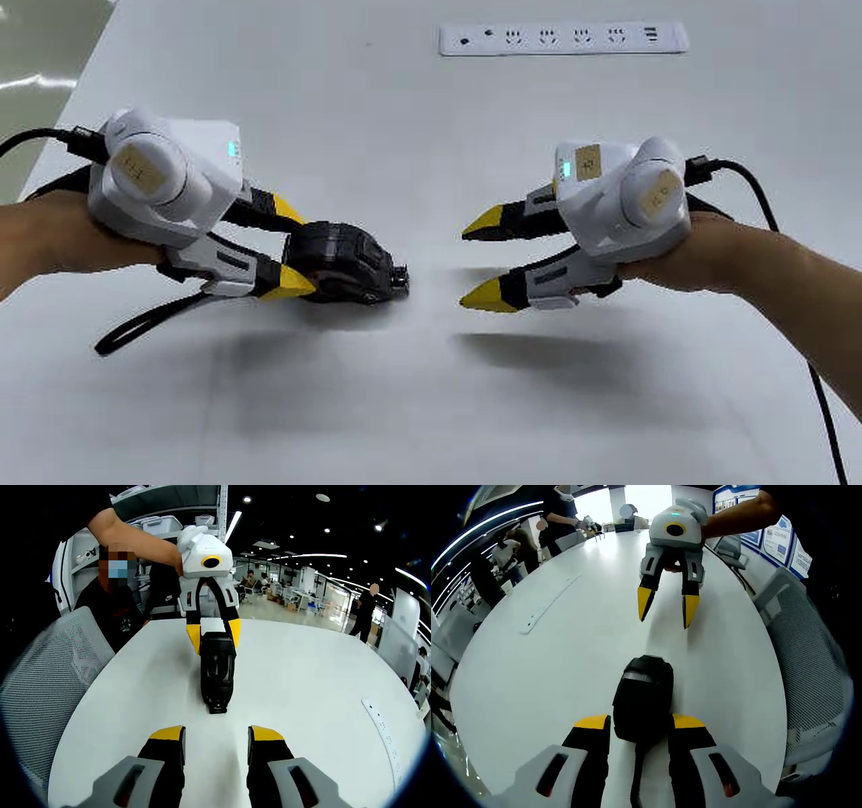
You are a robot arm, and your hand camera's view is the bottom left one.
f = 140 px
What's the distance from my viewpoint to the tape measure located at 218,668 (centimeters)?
17.8 cm
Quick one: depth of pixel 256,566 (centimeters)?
476.4 cm
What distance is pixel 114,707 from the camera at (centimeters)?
17.4 cm
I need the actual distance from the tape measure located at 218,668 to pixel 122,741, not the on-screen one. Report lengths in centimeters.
16.4 cm
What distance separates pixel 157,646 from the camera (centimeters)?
34.5 cm
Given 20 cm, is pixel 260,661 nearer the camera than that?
No
